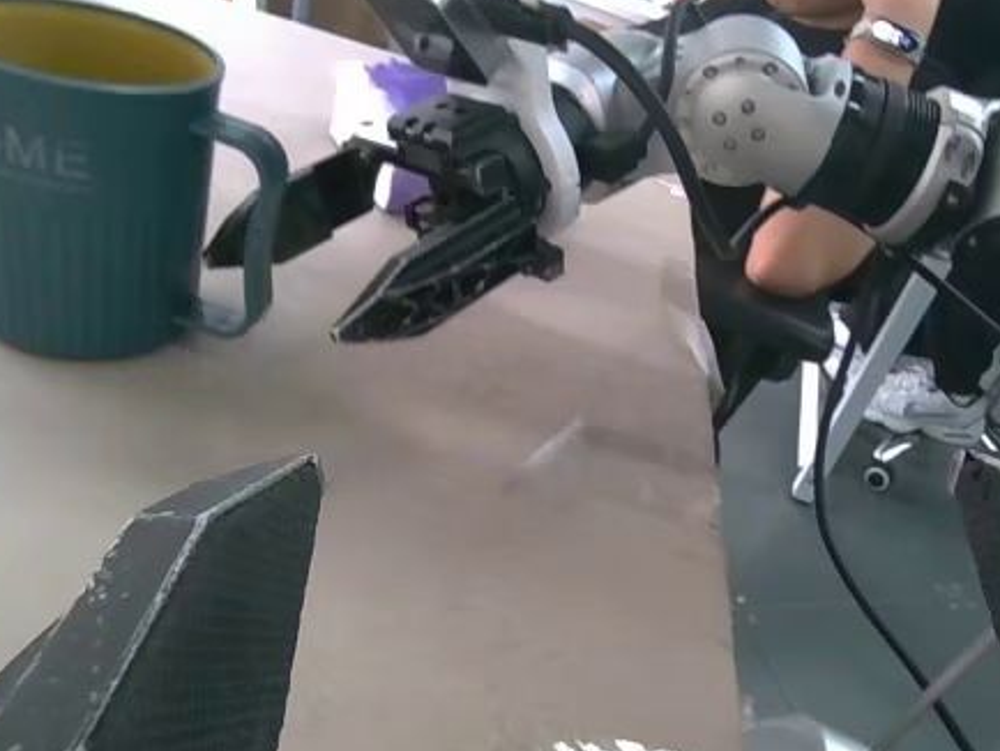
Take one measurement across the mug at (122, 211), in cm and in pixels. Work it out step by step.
True size ≈ 12.3 cm
Edge pixels: (93, 6), (143, 350)
Size in pixels = √((143 - 93)² + (350 - 6)²) = 348 px
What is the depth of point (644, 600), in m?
0.291
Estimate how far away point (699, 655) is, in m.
0.278
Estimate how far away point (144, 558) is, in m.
0.070
